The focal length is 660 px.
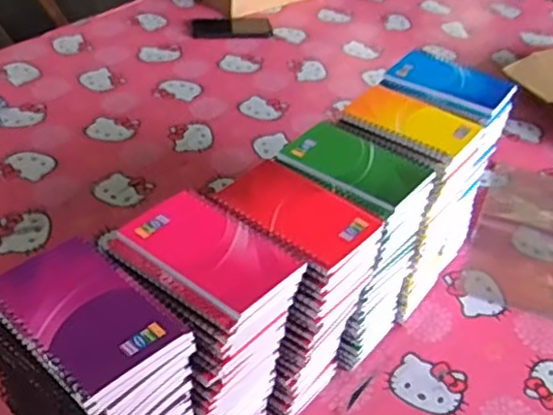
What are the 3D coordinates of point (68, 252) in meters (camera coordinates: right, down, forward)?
(-0.159, 0.035, 0.498)

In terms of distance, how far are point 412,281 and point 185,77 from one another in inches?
27.07

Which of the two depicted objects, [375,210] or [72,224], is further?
[72,224]

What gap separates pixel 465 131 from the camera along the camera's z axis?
2.302 feet

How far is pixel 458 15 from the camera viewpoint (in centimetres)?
171.7

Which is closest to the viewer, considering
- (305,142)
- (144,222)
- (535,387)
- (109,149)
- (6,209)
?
(144,222)

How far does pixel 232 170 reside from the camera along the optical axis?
1.041 m

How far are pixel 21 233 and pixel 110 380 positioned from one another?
0.545m

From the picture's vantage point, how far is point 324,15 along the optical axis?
1.566 meters

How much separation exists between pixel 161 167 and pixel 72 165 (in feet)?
0.457

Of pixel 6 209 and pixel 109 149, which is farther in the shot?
pixel 109 149

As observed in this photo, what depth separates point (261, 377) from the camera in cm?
60.5

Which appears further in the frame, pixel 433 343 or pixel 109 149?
pixel 109 149

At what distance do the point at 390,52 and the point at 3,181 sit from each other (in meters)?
0.809

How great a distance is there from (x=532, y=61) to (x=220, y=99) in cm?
55.4

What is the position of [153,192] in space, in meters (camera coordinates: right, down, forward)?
(-0.184, -0.021, 0.987)

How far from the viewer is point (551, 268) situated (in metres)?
0.933

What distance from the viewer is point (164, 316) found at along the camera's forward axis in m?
0.454

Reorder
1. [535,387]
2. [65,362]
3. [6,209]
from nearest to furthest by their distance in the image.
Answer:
[65,362]
[535,387]
[6,209]

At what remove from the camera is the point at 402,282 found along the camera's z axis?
29.84 inches

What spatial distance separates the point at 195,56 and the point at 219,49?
59 mm

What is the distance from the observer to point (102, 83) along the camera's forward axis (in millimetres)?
1237

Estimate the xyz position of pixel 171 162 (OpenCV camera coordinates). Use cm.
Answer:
(-16.6, -7.0, 105.0)
